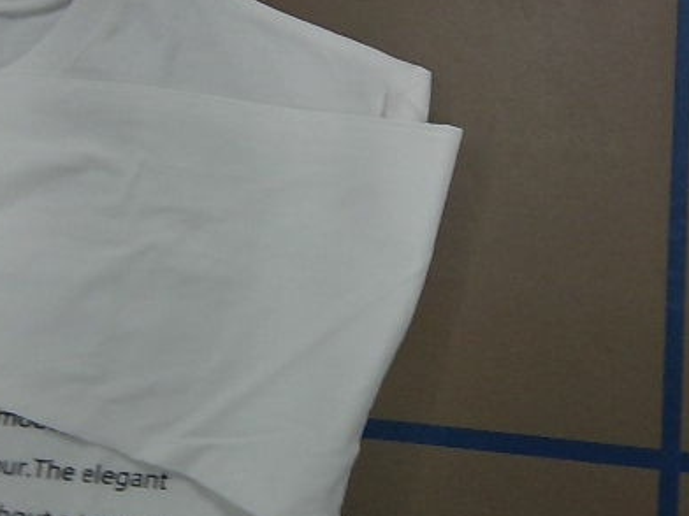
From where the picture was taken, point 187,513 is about 40 centimeters away.
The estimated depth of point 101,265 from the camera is 42 centimeters.
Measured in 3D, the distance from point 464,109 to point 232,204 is 14 centimeters.
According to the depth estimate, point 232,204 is 43 centimeters from the camera.
